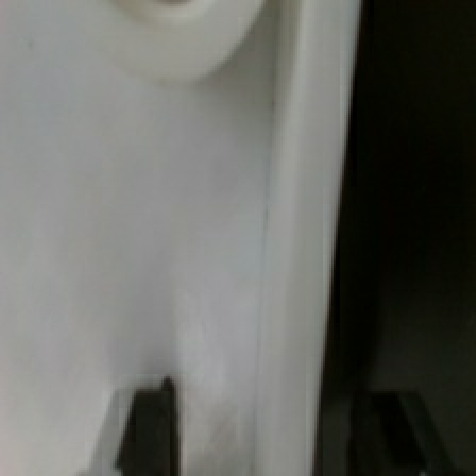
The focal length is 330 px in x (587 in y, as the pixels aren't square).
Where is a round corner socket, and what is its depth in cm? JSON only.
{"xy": [181, 30], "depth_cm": 4.4}
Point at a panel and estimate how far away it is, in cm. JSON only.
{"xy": [149, 234], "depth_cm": 7.4}
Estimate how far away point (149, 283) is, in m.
0.076
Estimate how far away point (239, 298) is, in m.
0.078
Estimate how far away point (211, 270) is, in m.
0.076
